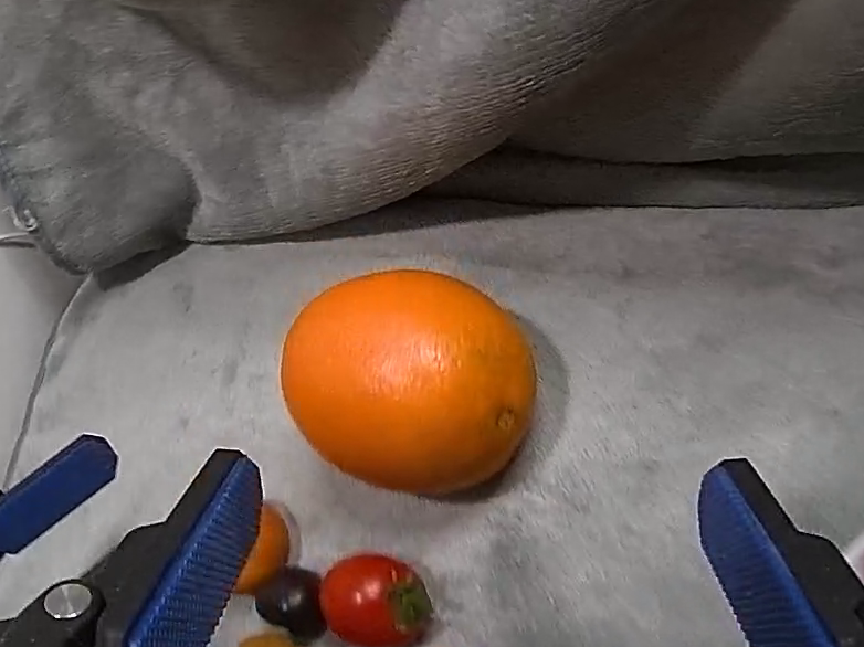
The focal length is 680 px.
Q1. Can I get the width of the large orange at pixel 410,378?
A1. 7.2 centimeters.

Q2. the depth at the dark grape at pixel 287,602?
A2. 19.8 centimeters.

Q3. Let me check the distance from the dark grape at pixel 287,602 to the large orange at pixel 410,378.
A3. 9.6 centimeters.

